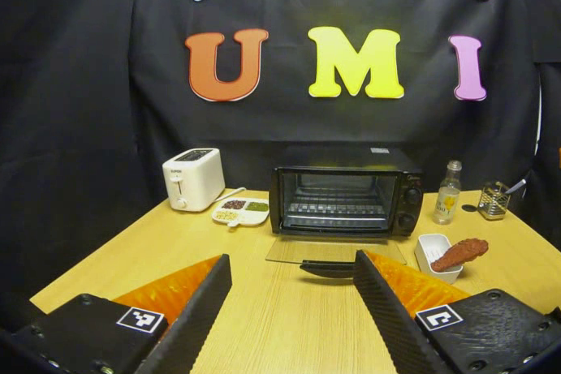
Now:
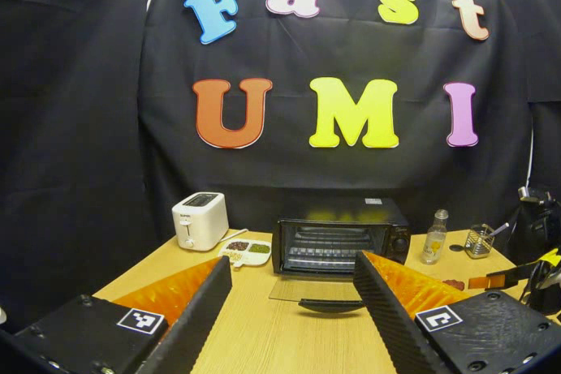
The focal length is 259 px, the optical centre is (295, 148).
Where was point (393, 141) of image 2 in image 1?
[398, 91]
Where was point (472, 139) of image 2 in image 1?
[481, 94]
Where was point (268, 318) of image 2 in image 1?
[265, 286]
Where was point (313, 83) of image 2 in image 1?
[312, 32]
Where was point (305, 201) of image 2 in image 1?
[306, 151]
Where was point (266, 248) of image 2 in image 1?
[265, 206]
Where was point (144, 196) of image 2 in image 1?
[135, 159]
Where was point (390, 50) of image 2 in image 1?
[392, 3]
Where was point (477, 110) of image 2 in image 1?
[484, 65]
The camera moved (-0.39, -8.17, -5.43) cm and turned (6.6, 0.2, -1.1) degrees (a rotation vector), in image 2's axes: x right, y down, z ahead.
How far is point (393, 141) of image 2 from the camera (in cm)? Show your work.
In image 1: (398, 91)
Lens distortion: too large to triangulate
Depth by eye ~ 88.9 cm
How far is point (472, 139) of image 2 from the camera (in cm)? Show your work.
In image 1: (481, 94)
Lens distortion: too large to triangulate
Depth by eye ~ 85.1 cm
